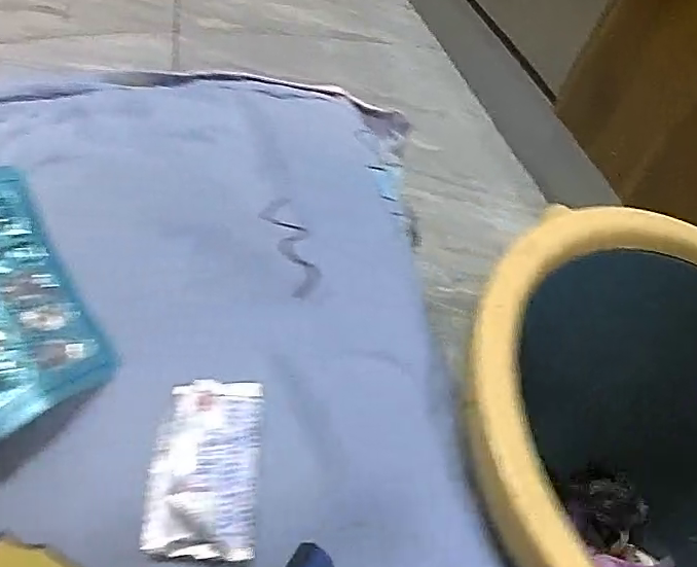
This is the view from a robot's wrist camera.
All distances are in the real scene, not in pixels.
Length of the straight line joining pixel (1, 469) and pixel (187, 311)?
Just about 3.4 inches.

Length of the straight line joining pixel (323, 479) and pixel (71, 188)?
Just about 6.7 inches.

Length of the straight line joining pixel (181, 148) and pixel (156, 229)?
Just about 2.2 inches.

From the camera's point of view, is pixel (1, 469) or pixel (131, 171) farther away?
Pixel (131, 171), it's more distant.

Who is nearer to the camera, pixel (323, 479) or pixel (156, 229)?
Pixel (323, 479) is closer to the camera.

